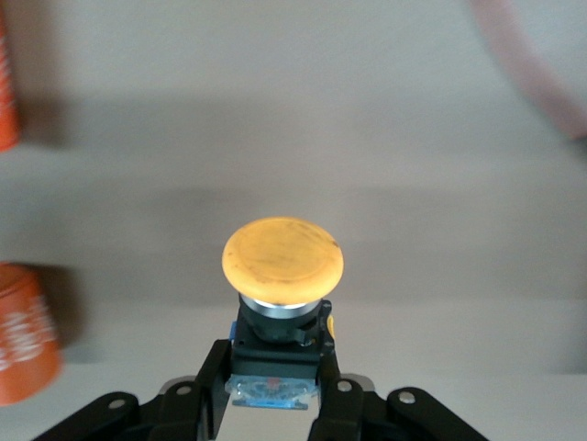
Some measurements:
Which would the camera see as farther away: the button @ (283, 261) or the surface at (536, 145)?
Between the button @ (283, 261) and the surface at (536, 145), the object deeper in the scene is the surface at (536, 145).
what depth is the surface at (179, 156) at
The surface at (179, 156) is at a depth of 20.3 cm.
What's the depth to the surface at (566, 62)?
The camera sees the surface at (566, 62) at a depth of 18.3 cm.
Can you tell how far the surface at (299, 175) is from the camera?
From where the picture was taken, the surface at (299, 175) is about 20.8 cm away.
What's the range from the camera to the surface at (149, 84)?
From where the picture was taken, the surface at (149, 84) is about 18.7 cm away.
